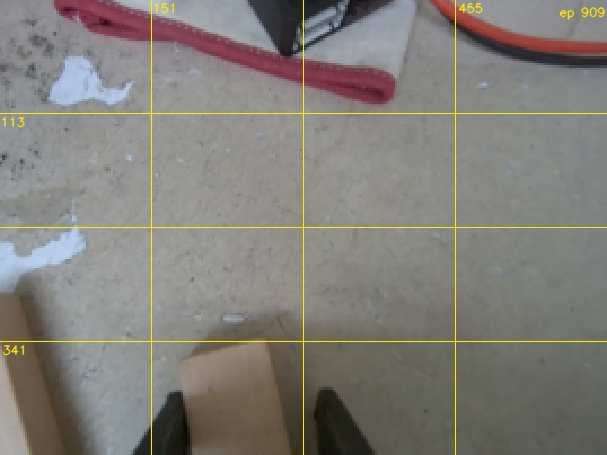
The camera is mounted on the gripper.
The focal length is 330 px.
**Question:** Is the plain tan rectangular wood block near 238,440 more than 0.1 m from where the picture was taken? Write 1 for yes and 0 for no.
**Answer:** 0

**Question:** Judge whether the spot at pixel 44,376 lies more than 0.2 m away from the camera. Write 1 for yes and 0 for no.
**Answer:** 0

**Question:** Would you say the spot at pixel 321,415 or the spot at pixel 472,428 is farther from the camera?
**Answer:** the spot at pixel 472,428

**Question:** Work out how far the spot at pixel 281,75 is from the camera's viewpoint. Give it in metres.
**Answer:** 0.125 m

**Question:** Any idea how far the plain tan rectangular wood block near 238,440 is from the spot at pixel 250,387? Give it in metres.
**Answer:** 0.012 m

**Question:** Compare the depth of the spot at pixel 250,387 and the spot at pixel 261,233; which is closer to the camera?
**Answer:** the spot at pixel 250,387

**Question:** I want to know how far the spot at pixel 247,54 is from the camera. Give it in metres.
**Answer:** 0.120 m

